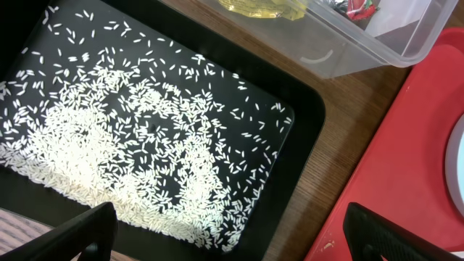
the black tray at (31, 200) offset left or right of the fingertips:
15 cm to the left
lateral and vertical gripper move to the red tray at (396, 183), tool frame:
19 cm to the right, then 10 cm down
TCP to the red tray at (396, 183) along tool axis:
14 cm
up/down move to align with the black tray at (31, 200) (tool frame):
5 cm down
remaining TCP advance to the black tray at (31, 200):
7 cm
